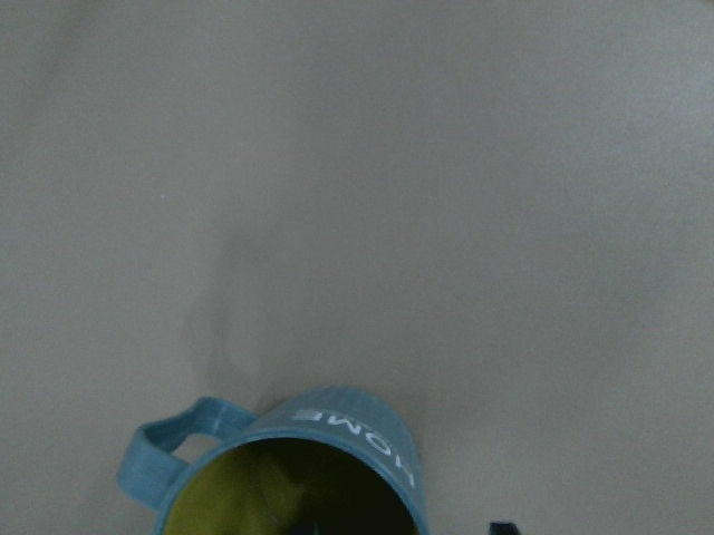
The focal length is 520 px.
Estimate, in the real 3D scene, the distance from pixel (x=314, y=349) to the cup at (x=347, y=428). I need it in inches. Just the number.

3

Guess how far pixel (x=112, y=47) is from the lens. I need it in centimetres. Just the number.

28

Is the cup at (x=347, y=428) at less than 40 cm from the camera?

yes

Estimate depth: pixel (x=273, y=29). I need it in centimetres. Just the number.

27

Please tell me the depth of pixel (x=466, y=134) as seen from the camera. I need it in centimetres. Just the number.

26

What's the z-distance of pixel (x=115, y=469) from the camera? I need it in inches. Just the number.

10

